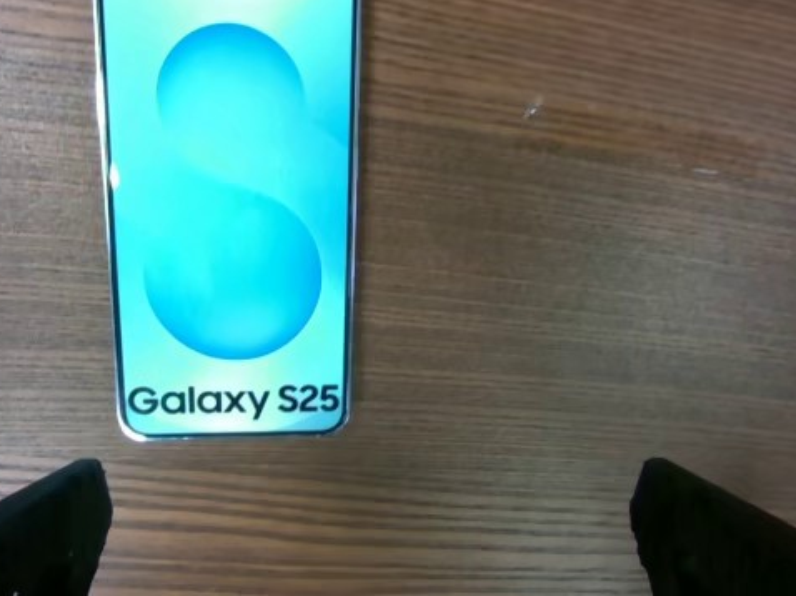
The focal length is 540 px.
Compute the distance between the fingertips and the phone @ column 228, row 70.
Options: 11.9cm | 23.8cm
11.9cm
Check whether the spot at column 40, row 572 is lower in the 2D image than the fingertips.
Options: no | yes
yes
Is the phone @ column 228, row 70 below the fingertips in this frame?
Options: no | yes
no
